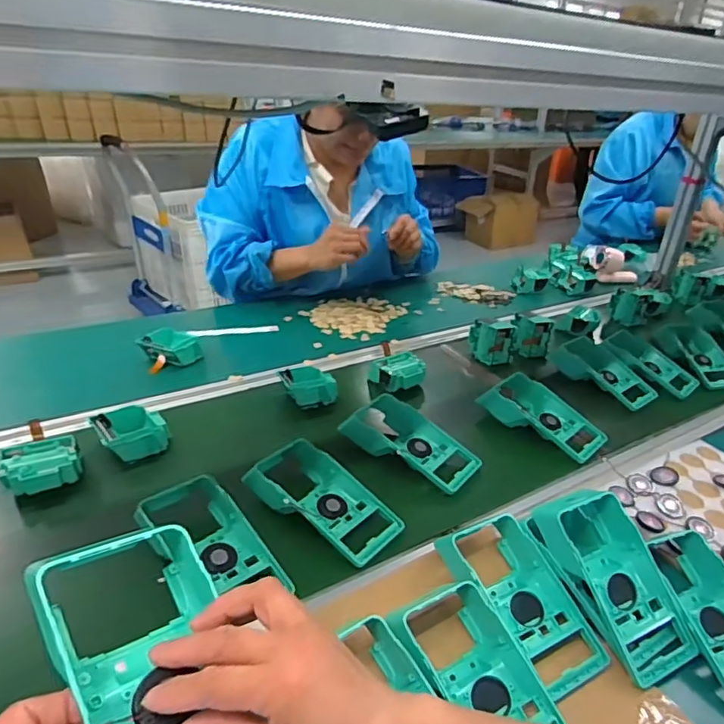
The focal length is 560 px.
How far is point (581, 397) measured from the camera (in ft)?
3.259

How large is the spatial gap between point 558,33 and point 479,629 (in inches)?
73.63

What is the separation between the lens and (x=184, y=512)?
62.7 cm

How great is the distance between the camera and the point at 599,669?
18.46 inches

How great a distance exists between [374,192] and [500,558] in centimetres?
88.1

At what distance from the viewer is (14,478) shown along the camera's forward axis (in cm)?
67.1

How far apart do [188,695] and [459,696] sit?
0.249 meters

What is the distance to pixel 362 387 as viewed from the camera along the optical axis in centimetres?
92.6

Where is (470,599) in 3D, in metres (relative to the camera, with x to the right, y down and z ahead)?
(0.103, 0.224, 0.496)

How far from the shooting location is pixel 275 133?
1.189m

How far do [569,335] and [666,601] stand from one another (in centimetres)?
75.0

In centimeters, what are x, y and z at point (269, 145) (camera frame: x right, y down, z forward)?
(-17.2, -41.8, 118.8)

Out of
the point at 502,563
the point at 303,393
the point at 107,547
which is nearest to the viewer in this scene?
the point at 107,547

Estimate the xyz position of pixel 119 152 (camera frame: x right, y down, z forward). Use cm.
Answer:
(-93.1, -80.3, 243.7)

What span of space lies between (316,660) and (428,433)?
1.702 feet

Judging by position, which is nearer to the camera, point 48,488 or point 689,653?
point 689,653

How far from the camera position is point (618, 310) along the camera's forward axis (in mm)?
1227

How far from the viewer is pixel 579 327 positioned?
1.152m

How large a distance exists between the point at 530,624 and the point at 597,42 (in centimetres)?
185.7

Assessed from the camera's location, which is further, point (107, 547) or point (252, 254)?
point (252, 254)

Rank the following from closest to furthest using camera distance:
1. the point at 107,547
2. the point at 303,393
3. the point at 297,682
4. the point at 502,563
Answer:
the point at 297,682
the point at 107,547
the point at 502,563
the point at 303,393

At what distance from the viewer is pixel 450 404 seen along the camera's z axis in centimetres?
90.4

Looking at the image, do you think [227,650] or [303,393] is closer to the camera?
[227,650]
